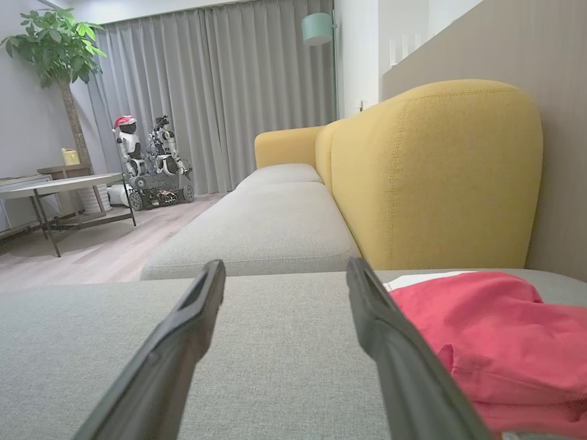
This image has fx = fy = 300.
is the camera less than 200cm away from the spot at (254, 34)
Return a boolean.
false
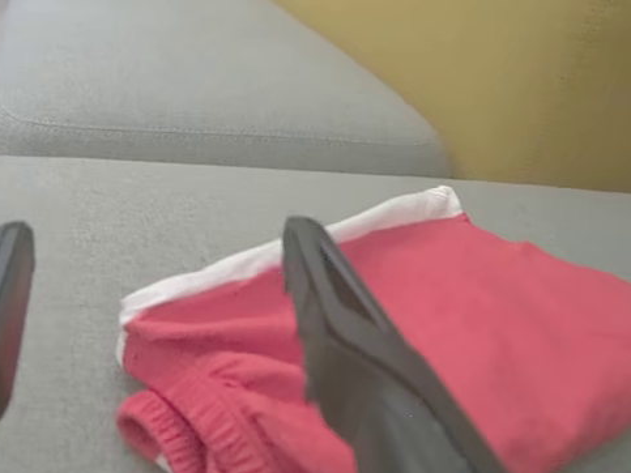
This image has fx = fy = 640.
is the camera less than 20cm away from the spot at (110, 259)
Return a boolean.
false
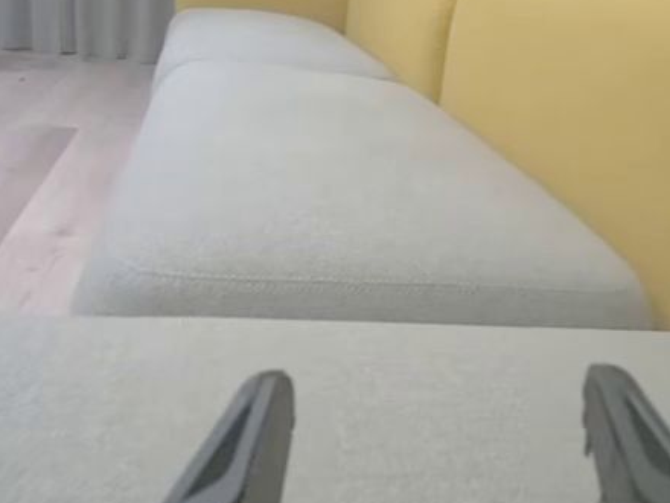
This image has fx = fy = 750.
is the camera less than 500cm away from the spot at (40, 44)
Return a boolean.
true
